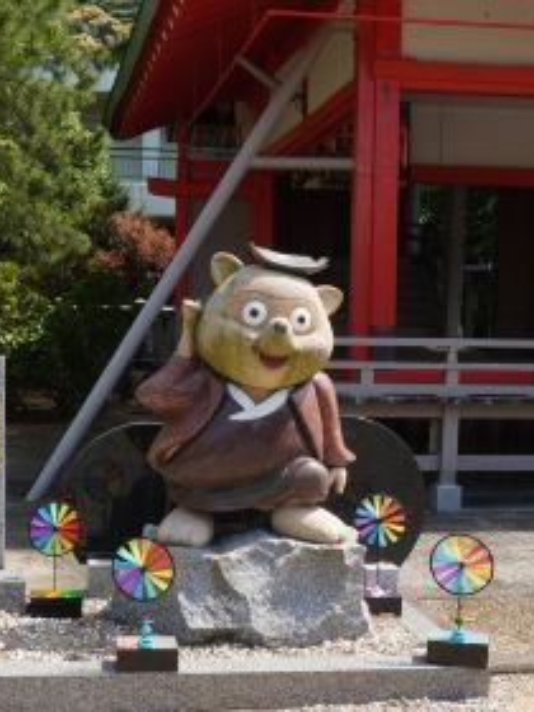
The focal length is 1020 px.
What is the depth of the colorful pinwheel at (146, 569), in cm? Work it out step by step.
Edge pixels: (142, 537), (142, 602)
True span ≈ 32.1 cm
Span in the image = 602 − 537 = 65 px
Depth = focal length × true span ÷ span in the image = 1020 × 32.1 ÷ 65 = 503.7 cm
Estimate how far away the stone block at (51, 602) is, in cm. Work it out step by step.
Edge pixels: (26, 603), (83, 604)
True span ≈ 31.4 cm
Span in the image = √((83 − 26)² + (604 − 603)²) = 57 px
Depth = focal length × true span ÷ span in the image = 1020 × 31.4 ÷ 57 = 561.9 cm
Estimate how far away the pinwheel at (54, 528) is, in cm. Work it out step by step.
Edge pixels: (54, 500), (54, 556)
True span ≈ 30.8 cm
Span in the image = 556 − 500 = 56 px
Depth = focal length × true span ÷ span in the image = 1020 × 30.8 ÷ 56 = 561.0 cm
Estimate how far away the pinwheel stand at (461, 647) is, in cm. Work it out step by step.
Edge pixels: (425, 646), (490, 651)
True span ≈ 30.6 cm
Span in the image = √((490 − 425)² + (651 − 646)²) = 65 px
Depth = focal length × true span ÷ span in the image = 1020 × 30.6 ÷ 65 = 480.2 cm
